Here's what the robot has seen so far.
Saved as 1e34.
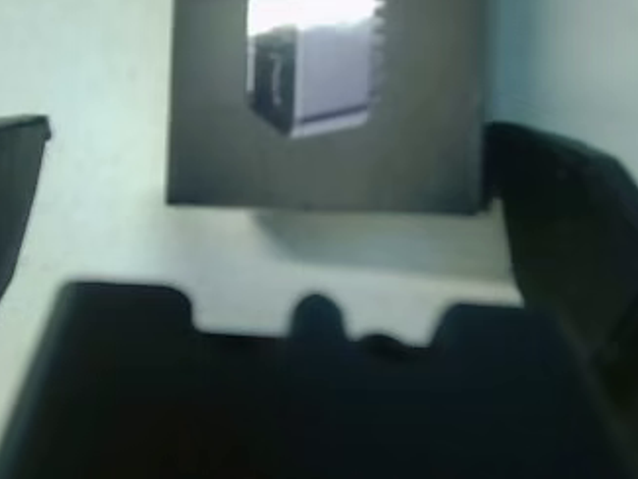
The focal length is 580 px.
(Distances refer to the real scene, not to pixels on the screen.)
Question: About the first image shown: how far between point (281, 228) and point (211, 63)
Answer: roughly 3.5 cm

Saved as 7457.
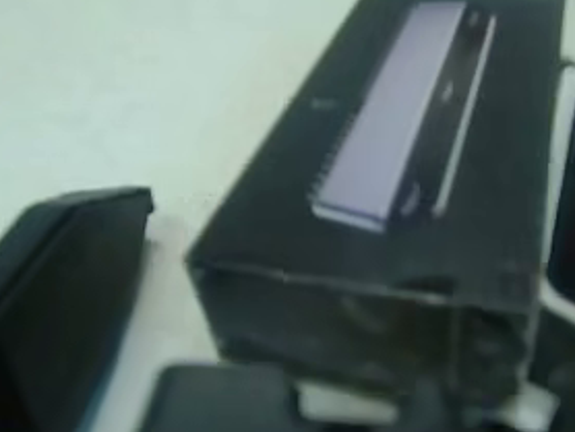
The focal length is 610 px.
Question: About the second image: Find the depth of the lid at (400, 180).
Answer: Estimated at 11.2 cm.

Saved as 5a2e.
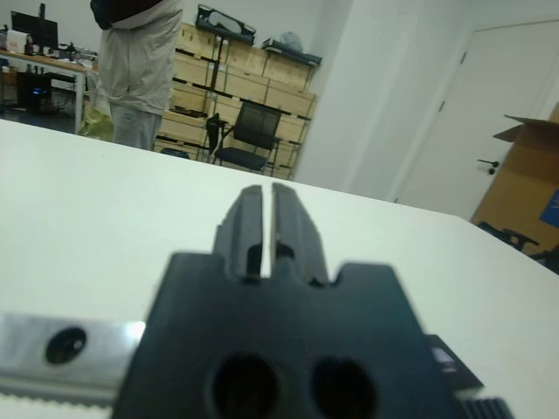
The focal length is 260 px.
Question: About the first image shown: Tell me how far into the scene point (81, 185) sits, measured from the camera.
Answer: I'd estimate 12.3 cm.

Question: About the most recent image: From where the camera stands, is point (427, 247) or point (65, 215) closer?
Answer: Point (65, 215) is nearer.

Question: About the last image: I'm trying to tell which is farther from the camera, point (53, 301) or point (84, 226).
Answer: The farther one is point (84, 226).

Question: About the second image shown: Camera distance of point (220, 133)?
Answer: That's 15.5 cm.

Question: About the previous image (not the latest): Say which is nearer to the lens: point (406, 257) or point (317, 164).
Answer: It's point (406, 257).

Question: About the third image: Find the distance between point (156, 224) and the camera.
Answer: It's roughly 32.0 cm from the lens.

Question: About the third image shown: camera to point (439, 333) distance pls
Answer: 26.8 cm, roughly.

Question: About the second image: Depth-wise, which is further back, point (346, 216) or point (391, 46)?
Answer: Probably point (391, 46).

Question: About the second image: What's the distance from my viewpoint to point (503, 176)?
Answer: Maybe 10.9 cm.

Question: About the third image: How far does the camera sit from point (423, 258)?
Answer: 42.7 cm.

